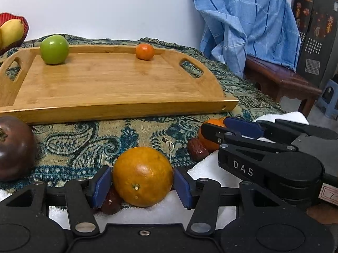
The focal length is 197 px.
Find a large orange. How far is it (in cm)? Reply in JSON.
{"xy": [143, 176], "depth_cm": 13.3}
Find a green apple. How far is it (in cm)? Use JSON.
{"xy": [54, 49], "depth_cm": 31.7}
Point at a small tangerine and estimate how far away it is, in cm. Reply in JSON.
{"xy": [144, 52], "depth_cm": 40.9}
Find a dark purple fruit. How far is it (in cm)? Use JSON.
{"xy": [5, 147], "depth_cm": 14.0}
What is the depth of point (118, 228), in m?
0.06
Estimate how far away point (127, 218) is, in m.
0.15
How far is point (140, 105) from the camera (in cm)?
24.4
